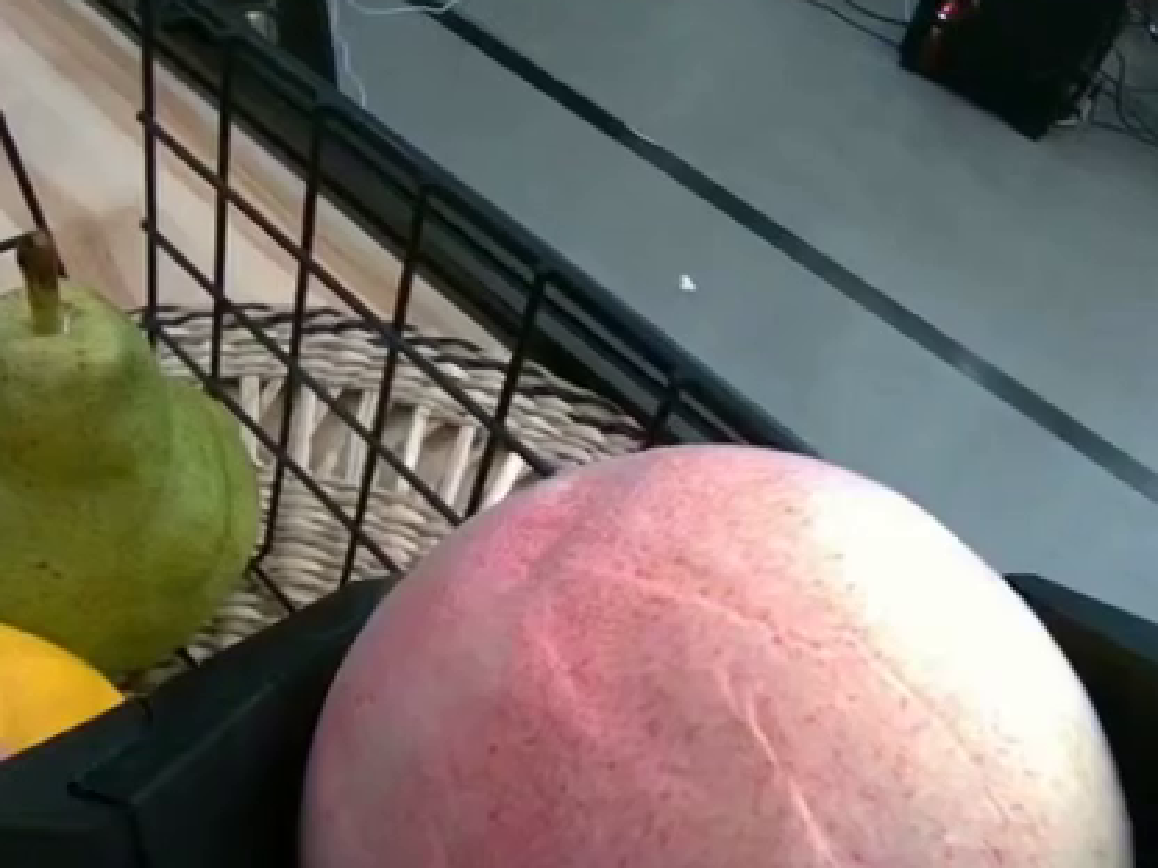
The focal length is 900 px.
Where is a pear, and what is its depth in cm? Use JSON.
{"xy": [54, 516], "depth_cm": 16.1}
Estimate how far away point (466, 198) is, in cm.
14.0
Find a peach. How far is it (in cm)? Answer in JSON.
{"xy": [708, 735], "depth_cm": 6.4}
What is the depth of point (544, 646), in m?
0.068
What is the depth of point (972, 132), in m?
2.161
